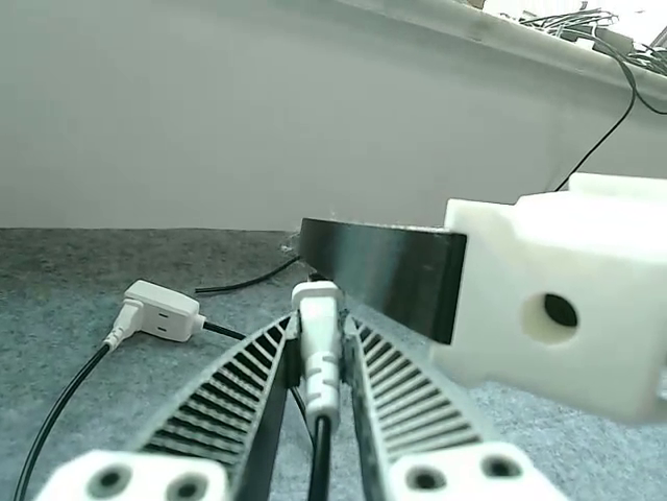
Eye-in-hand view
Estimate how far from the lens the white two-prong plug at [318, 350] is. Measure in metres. 0.122 m
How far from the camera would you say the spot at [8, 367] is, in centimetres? 30.4 cm
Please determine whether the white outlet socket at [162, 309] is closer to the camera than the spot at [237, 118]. yes
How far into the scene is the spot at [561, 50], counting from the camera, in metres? 0.542 m
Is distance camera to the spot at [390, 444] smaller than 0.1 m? yes
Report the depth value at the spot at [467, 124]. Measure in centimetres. 56.0 cm
